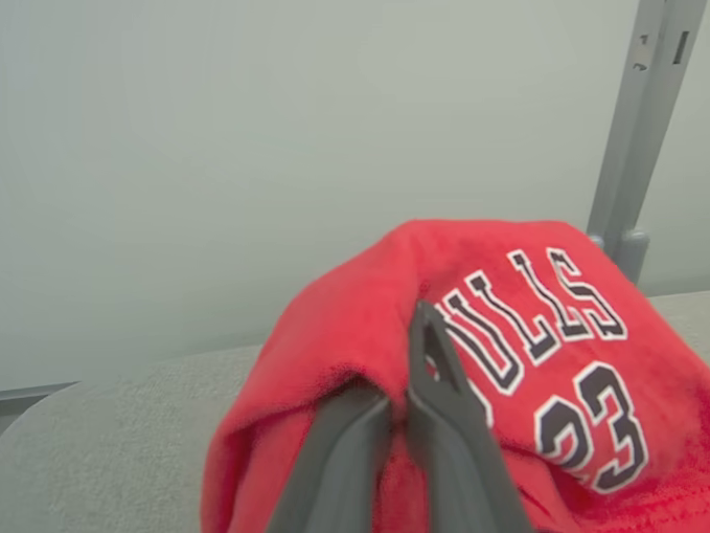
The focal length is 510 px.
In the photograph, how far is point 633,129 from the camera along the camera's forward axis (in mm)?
593

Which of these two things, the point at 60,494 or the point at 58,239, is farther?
the point at 58,239

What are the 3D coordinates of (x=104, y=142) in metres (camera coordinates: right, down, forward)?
(-0.270, -0.133, 0.566)

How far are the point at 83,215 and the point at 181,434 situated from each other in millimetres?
372

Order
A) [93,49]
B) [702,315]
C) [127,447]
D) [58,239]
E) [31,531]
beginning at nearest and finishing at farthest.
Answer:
1. [31,531]
2. [127,447]
3. [702,315]
4. [93,49]
5. [58,239]

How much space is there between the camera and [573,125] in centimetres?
58.9

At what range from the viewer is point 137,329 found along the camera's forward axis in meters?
0.731

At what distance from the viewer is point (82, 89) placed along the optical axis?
0.532 metres

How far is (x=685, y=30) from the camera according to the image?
1.736 feet

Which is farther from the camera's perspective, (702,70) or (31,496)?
(702,70)

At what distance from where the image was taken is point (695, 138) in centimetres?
60.8

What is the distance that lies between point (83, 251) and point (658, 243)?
77.2cm

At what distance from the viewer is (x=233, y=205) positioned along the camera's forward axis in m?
0.623

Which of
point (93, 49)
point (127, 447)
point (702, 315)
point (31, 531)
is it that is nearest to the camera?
point (31, 531)

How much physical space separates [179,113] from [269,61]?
11.2 cm

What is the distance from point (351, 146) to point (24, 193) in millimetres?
376

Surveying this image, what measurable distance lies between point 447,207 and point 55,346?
58.7 centimetres

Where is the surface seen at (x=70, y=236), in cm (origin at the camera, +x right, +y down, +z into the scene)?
(-34.4, -3.7, 63.2)

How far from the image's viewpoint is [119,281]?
0.678 meters

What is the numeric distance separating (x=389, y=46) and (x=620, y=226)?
1.296 feet

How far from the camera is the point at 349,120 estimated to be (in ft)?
1.870

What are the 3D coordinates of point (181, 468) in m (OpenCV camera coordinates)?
(-0.114, 0.133, 0.334)

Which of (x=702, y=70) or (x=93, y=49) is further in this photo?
(x=702, y=70)
